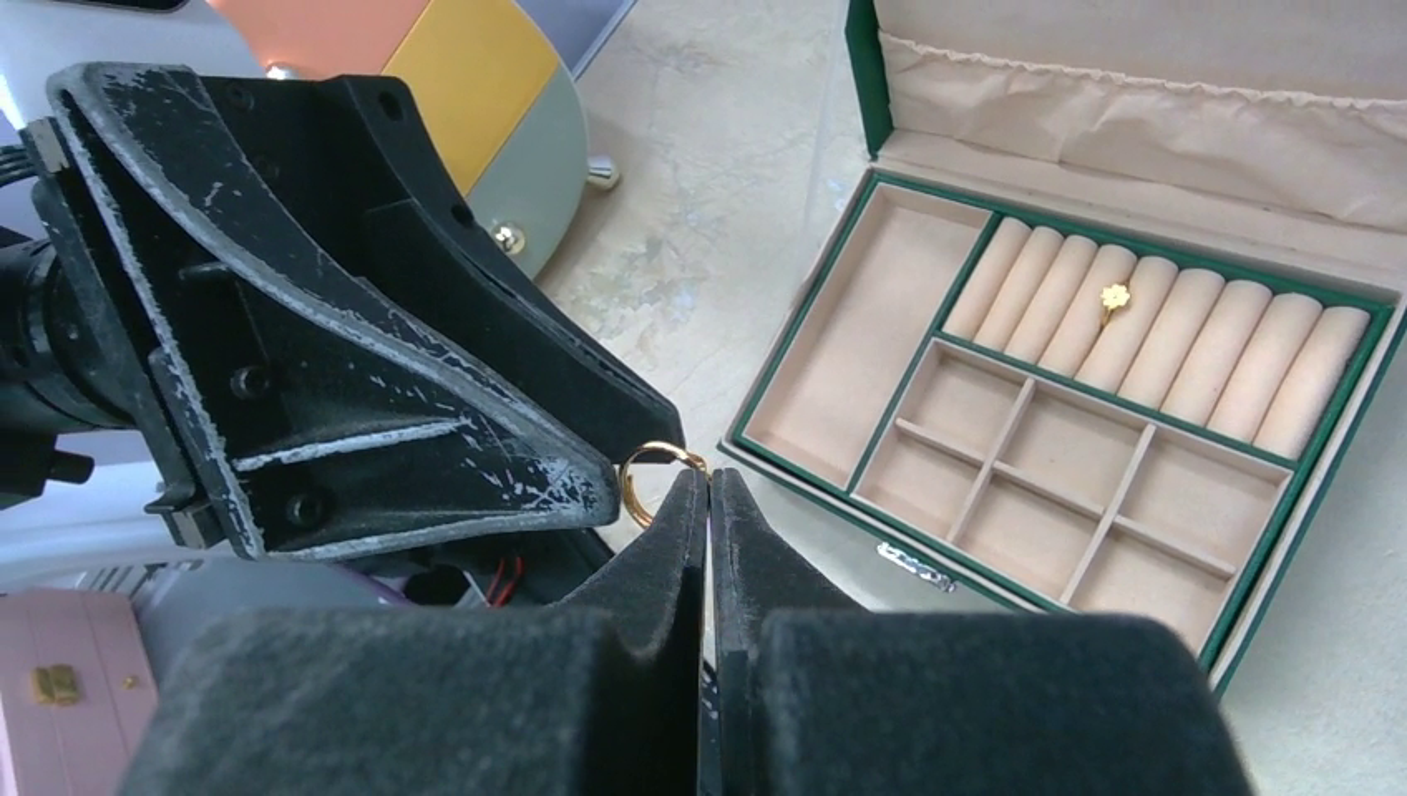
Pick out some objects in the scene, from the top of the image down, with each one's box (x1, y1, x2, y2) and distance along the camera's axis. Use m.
1. green jewelry box: [722, 0, 1407, 688]; 0.300 m
2. pink box: [0, 589, 158, 796]; 0.527 m

